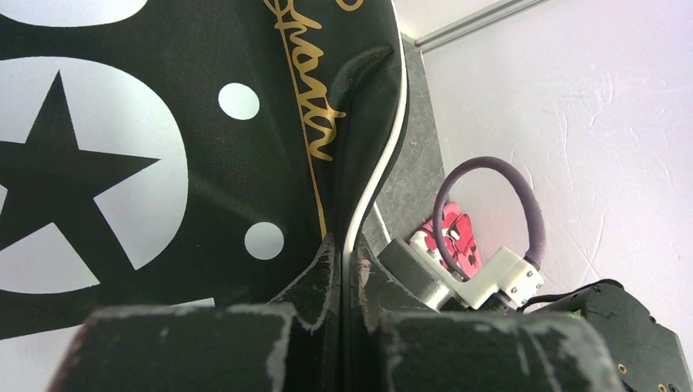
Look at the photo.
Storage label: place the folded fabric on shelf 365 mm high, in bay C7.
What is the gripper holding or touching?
The edge of a black patterned fabric
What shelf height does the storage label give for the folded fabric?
365 mm
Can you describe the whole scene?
A gripper at the bottom of the view is pinching black fabric with white circles, a star and gold script. To the right are a purple loop on a white fitting, a pink and red item on a grey surface, and a dark object in the lower corner. A plain pale wall or panel is behind them.
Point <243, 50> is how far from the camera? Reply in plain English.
197 millimeters from the camera.
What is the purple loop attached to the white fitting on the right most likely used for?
It's unclear; it may be a cable or a handle.
